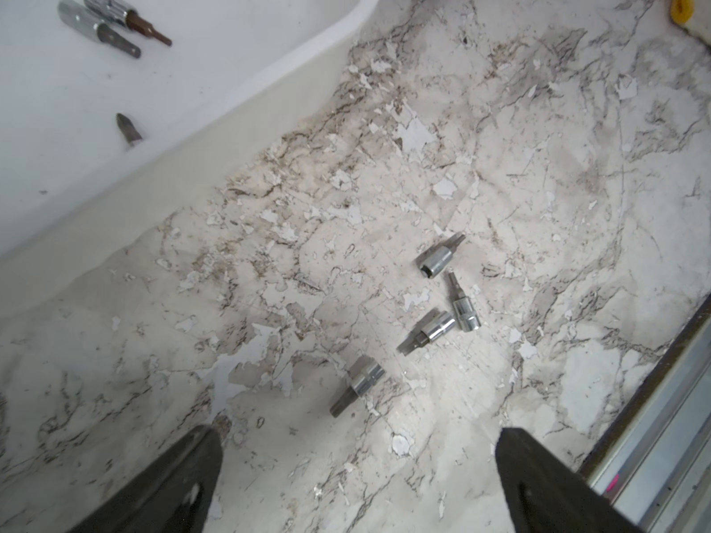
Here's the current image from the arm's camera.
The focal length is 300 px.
Alignment to the white storage box located at [41, 115], two components please: lateral and vertical. (in inches) Answer in JSON. Positive means left and up. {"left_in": 5.8, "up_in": 3.4}
how far is the aluminium frame rail located at [665, 391] off the gripper centerline, left or right (inches)? Answer in JSON. Count left as positive. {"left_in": -8.2}
How much farther forward along the tool axis is the white storage box located at [41, 115] than the fingertips (inches)? Answer in JSON. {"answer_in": 3.7}
Estimate how much forward motion is left before the fingertips draw even with the aluminium frame rail located at [665, 391]. (in inches) Answer in JSON. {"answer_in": 3.3}
